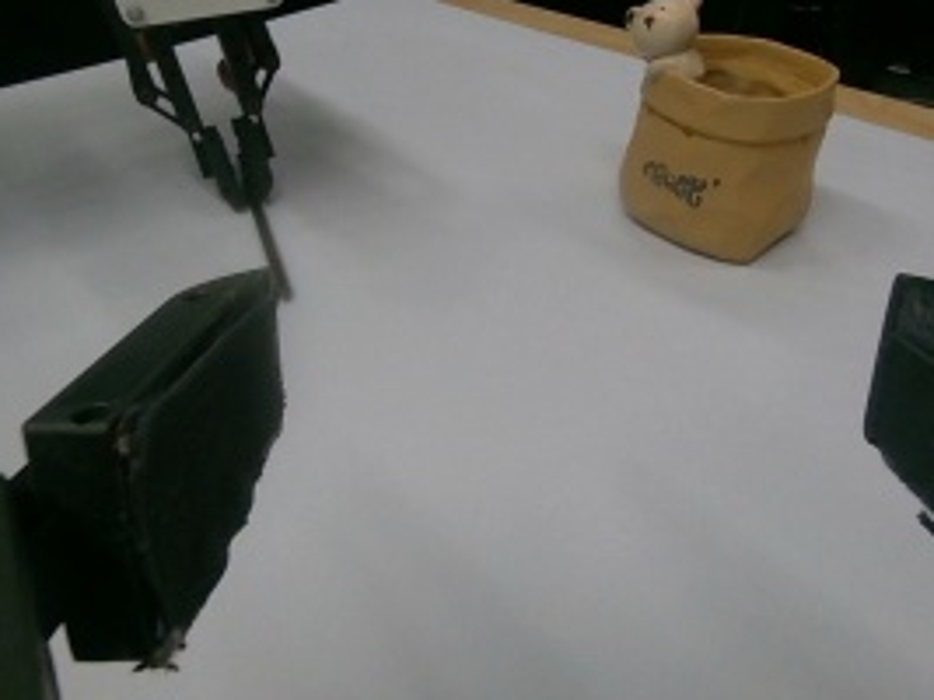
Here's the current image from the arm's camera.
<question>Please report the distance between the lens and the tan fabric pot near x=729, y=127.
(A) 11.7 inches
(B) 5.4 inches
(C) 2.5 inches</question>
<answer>(A) 11.7 inches</answer>
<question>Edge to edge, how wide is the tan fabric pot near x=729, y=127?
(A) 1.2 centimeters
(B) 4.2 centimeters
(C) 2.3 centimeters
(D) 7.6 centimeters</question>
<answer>(D) 7.6 centimeters</answer>
